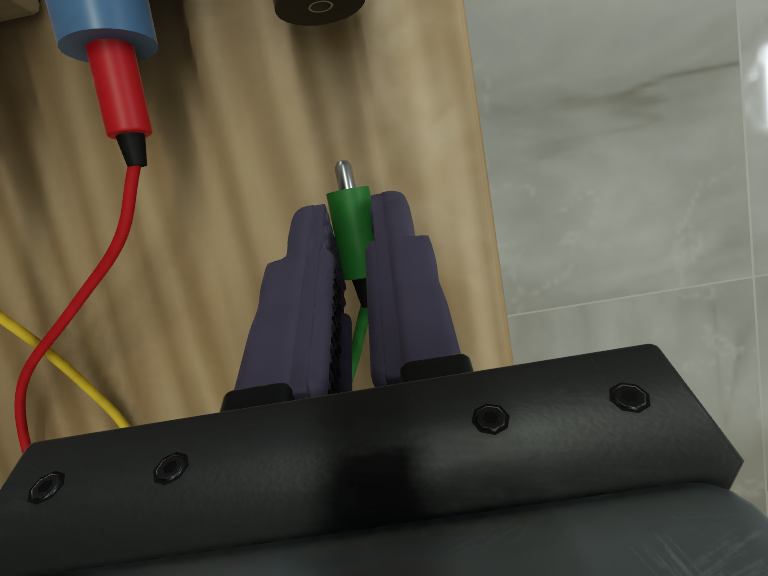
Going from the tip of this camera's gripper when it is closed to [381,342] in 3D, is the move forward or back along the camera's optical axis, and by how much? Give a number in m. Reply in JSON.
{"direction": "back", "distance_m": 0.061}

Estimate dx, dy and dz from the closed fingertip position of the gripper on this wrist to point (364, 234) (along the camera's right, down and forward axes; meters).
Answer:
(0.003, 0.000, -0.006)

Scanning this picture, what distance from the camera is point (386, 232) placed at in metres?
0.123

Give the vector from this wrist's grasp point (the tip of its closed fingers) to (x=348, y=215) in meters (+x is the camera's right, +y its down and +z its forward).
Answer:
(-0.002, -0.006, -0.008)

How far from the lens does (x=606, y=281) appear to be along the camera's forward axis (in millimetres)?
1054

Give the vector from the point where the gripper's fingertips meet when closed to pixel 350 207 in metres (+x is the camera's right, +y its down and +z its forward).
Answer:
(-0.002, -0.008, -0.008)

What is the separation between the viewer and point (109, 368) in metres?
0.223

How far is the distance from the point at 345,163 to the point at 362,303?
4.5 centimetres

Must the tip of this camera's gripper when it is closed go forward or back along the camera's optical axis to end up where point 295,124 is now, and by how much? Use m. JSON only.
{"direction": "forward", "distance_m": 0.051}

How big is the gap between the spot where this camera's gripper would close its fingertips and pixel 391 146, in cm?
6.9

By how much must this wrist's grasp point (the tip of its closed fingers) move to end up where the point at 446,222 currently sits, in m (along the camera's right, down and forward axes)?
(0.036, -0.012, 0.055)

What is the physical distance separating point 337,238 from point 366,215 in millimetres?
12

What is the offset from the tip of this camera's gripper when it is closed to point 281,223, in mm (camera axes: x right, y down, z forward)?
(-37, -12, 57)

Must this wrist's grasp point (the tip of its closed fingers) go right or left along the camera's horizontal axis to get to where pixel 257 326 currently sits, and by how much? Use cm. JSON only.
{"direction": "left", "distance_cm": 1.8}

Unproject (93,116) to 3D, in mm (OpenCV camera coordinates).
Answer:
(-127, -75, 206)

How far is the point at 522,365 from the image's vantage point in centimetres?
6.7

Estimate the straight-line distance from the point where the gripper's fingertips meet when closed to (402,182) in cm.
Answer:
6.3

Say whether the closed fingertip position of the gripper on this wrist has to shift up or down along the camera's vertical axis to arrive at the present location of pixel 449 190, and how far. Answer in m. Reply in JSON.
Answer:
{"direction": "up", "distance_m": 0.026}

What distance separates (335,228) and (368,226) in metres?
0.011

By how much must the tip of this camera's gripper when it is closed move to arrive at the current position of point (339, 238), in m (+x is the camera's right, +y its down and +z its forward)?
(-0.005, 0.001, -0.005)
